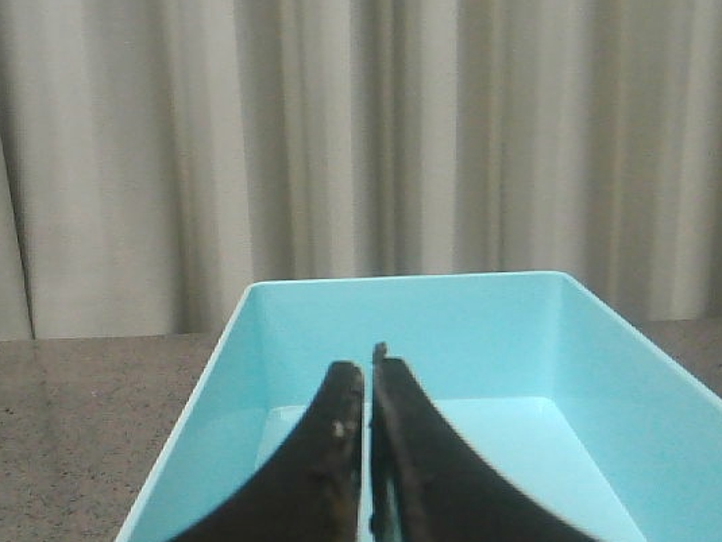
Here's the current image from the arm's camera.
How far is the surface at (553, 267) from where the picture was taken?
Answer: 0.687 m
The surface at (568, 255) to the surface at (46, 496), how far?
Answer: 0.508 m
What's the distance from my viewpoint to the surface at (563, 127)?
Answer: 0.647 m
Which is further into the scene, the surface at (334, 477) or the surface at (38, 99)?
Answer: The surface at (38, 99)
